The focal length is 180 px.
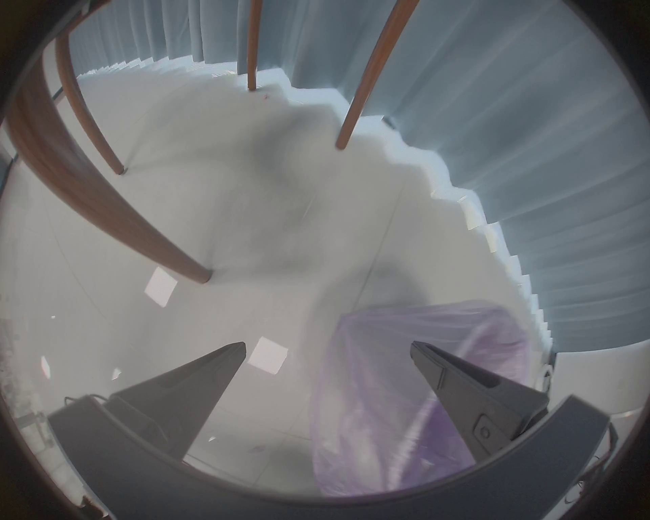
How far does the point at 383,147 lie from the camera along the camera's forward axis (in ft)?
1.431

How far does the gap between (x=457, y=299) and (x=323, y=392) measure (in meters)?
0.433

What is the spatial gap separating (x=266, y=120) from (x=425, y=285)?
0.573 m

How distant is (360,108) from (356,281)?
0.339 metres

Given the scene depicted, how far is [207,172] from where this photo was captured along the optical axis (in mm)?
295

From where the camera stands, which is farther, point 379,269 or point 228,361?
point 379,269

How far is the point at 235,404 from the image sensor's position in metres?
0.239

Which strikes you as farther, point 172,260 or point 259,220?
point 259,220

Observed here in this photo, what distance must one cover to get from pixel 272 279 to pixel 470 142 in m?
0.608

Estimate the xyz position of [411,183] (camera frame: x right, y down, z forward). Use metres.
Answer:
(0.244, -0.218, 0.440)

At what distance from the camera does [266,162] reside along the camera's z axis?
333mm

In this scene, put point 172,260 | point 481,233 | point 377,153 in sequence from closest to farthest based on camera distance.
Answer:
point 172,260 → point 377,153 → point 481,233

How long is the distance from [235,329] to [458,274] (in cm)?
57.9

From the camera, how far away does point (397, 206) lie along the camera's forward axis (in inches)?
16.08

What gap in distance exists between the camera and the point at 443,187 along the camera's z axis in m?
0.485

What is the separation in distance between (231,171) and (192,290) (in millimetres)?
243

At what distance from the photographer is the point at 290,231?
1.055ft

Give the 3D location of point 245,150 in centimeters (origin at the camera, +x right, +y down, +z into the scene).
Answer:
(-17.4, -23.9, 32.4)

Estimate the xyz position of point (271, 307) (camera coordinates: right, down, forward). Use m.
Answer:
(-0.094, 0.081, 0.290)

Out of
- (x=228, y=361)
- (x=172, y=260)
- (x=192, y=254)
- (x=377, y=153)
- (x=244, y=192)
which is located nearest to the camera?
(x=228, y=361)

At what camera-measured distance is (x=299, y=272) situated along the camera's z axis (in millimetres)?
314

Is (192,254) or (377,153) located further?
(377,153)

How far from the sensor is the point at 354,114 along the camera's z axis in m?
0.281
